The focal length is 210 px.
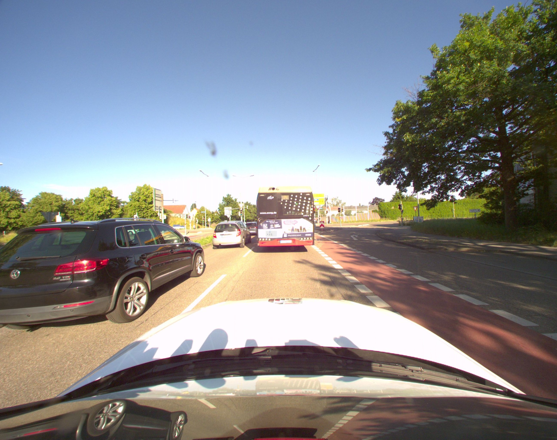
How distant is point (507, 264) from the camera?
647 cm

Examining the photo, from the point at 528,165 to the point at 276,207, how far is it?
58.1 feet

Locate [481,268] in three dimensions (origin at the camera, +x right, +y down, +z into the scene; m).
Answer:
(5.93, 1.47, 6.19)

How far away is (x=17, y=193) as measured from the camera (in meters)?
61.1

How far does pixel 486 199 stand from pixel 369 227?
44.3ft

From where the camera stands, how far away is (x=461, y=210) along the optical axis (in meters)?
65.8

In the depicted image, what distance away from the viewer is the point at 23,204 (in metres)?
60.8

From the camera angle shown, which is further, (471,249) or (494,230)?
(494,230)

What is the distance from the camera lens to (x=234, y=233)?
11605mm

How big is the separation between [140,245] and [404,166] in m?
13.5

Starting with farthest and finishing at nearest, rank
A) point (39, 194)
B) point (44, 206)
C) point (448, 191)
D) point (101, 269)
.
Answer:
1. point (39, 194)
2. point (44, 206)
3. point (448, 191)
4. point (101, 269)

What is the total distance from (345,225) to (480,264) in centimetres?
3091

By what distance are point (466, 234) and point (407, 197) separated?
65822 millimetres

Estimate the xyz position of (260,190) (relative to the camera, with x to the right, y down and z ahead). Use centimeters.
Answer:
(-97, -126, 929)

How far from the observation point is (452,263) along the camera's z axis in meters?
7.05

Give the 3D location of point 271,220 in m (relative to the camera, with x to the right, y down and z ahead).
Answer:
(-0.47, 0.06, 9.19)

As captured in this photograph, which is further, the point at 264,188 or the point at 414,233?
the point at 414,233

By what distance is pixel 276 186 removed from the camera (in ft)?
30.5

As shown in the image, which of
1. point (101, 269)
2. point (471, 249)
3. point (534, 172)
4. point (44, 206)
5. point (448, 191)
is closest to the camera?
point (101, 269)

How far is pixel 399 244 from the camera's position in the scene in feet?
39.7

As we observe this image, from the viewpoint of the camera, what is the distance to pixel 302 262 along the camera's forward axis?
742 centimetres

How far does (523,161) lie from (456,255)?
11.7 metres

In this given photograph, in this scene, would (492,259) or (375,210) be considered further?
(375,210)
